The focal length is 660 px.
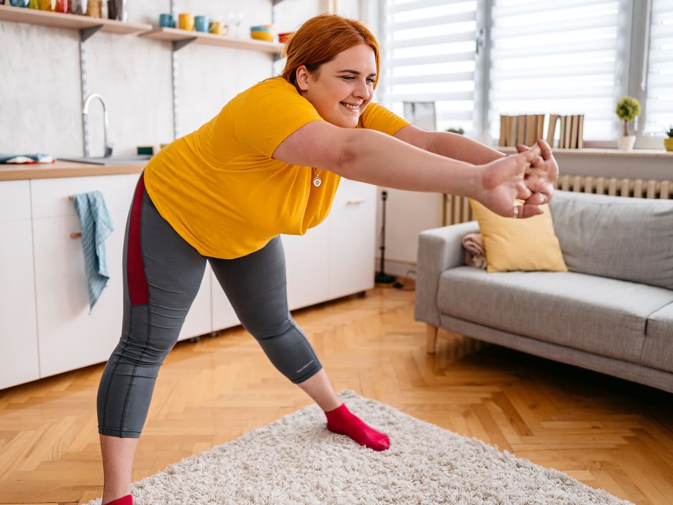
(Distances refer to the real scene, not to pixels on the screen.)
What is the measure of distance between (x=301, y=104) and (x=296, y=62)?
24cm

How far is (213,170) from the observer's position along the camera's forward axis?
1.42 meters

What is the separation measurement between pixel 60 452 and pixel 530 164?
1695 mm

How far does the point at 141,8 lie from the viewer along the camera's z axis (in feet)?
10.8

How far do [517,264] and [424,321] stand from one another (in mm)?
471

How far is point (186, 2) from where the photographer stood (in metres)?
3.47

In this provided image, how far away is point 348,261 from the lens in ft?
12.5

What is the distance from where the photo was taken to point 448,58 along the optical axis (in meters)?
4.17

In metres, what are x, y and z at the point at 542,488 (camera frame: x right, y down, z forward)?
(0.56, 0.64, 1.80)

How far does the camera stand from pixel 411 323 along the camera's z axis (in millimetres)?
3426

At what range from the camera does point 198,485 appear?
5.84 feet

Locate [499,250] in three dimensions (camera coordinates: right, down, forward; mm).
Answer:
(682, -7, 2761)

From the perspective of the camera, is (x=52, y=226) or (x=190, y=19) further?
(x=190, y=19)

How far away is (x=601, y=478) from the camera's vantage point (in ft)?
6.20

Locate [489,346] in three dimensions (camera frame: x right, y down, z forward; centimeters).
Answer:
(72, 44, 310)

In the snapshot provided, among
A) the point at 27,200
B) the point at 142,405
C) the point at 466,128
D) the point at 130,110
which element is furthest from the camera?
the point at 466,128

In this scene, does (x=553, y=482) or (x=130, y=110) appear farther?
(x=130, y=110)

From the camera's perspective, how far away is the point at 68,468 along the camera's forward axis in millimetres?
1911

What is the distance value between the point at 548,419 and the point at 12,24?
273 centimetres

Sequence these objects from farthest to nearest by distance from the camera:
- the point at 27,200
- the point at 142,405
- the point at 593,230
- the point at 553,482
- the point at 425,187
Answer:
the point at 593,230 → the point at 27,200 → the point at 553,482 → the point at 142,405 → the point at 425,187

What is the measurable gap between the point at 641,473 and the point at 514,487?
0.42 meters

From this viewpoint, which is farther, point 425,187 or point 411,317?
point 411,317

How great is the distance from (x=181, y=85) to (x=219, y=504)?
8.16 feet
